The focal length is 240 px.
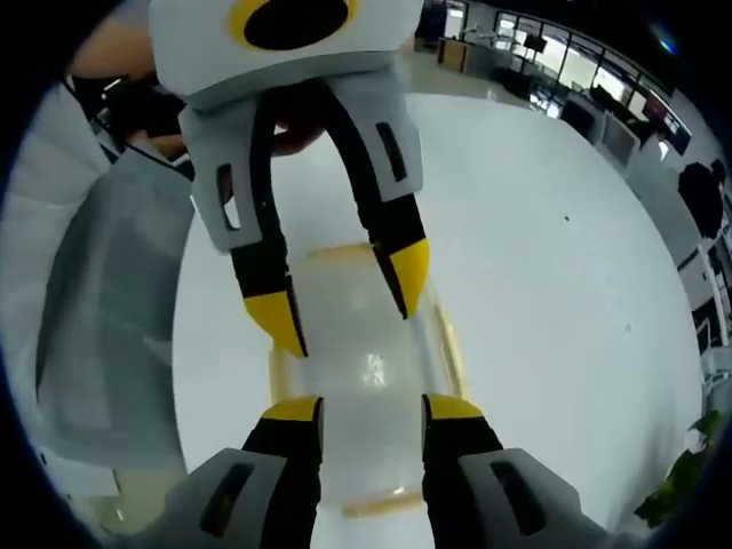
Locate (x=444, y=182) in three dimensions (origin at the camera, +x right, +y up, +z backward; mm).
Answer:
(107, 143, -317)

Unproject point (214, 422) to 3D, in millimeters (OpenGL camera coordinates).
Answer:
(-156, -142, -175)

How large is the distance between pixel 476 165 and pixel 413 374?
0.34 m

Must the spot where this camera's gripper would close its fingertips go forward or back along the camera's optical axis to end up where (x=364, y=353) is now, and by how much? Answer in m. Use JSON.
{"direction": "forward", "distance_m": 0.084}

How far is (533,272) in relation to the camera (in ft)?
0.82

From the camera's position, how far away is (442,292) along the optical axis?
23.9 cm

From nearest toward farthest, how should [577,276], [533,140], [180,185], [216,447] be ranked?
[216,447], [577,276], [180,185], [533,140]

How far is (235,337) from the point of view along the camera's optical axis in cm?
21.6

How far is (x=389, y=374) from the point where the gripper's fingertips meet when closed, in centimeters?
8.0

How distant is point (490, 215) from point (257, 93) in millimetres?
305

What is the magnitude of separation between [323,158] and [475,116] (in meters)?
0.41

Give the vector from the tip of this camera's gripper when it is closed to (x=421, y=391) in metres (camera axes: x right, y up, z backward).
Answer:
(0.034, -0.042, -0.067)

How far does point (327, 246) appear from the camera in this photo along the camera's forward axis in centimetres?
26.5

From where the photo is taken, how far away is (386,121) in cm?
8.2

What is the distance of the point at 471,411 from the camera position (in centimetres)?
8.4

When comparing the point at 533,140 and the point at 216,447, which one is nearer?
the point at 216,447

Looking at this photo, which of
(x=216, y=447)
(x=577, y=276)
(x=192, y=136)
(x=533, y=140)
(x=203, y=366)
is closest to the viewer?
(x=192, y=136)

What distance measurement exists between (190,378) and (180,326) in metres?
0.07

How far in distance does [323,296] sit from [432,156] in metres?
0.29

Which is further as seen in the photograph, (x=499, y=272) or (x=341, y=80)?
(x=499, y=272)

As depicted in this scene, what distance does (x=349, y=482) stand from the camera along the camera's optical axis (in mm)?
157

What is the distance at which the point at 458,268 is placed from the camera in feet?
0.82

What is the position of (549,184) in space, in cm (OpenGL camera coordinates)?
(33.9, 18.3, -33.8)

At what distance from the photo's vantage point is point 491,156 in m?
0.36

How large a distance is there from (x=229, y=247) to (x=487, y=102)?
2.686 feet

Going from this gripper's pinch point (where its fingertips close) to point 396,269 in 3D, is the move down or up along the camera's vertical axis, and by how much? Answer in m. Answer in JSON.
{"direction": "up", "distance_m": 0.061}

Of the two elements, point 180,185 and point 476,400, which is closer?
point 476,400
